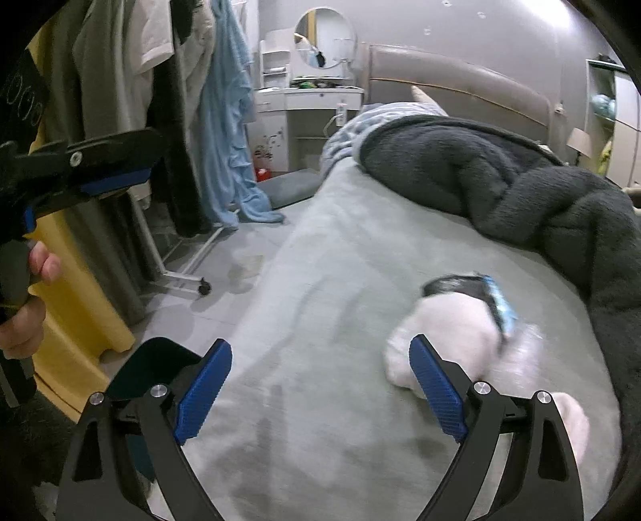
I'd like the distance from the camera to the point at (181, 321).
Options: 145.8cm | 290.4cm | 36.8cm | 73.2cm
73.2cm
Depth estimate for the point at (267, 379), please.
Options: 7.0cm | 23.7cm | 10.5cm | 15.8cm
15.8cm
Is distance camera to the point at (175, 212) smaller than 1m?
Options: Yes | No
Yes
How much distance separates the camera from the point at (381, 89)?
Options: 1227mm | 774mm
1227mm
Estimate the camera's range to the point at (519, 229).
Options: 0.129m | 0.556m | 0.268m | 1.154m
0.268m
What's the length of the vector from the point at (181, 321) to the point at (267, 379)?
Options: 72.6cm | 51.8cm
72.6cm
